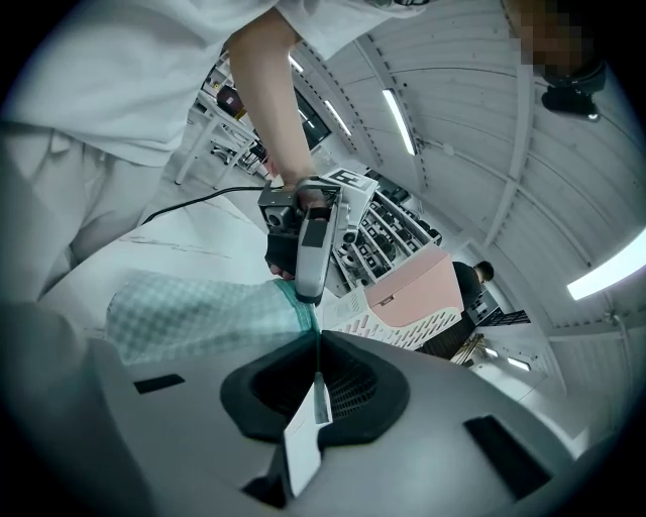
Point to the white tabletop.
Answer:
(172, 243)

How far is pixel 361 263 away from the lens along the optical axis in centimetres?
306.0

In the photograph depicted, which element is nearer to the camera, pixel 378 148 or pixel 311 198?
pixel 311 198

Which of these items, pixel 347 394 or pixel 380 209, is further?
pixel 380 209

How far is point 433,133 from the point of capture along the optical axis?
5.590 feet

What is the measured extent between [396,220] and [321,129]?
367.5 centimetres

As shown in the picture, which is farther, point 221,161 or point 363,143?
point 363,143

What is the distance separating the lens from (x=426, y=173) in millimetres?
2660

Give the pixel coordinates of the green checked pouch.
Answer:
(191, 312)

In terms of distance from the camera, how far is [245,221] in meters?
0.365

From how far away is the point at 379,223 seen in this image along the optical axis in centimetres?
334.7

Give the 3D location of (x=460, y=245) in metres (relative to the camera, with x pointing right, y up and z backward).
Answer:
(2.660, 0.190, -2.289)

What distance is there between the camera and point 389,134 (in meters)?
2.704

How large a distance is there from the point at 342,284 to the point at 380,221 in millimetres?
1635

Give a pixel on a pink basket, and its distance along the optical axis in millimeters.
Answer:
(420, 288), 286 millimeters

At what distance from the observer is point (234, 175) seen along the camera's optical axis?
2105mm

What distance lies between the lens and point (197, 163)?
144.9 centimetres

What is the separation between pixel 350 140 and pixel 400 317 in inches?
213.85

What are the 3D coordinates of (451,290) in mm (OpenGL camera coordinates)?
(305, -80, -286)

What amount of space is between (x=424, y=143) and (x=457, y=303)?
124.25 inches
